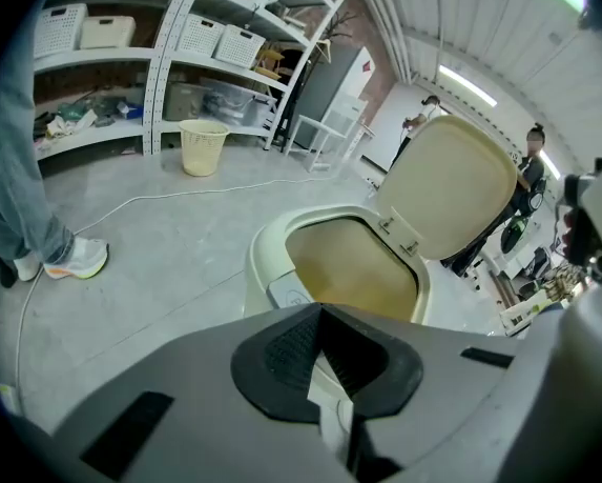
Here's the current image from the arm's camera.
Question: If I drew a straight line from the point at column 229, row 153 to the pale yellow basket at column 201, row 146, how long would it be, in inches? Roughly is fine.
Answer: 20 inches.

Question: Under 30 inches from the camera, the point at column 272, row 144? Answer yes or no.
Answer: No.

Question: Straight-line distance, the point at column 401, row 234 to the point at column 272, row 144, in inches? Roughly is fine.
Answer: 72 inches.

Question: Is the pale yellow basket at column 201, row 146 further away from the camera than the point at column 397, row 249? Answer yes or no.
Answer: Yes.

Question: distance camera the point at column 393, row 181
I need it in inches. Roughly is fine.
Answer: 11 inches.

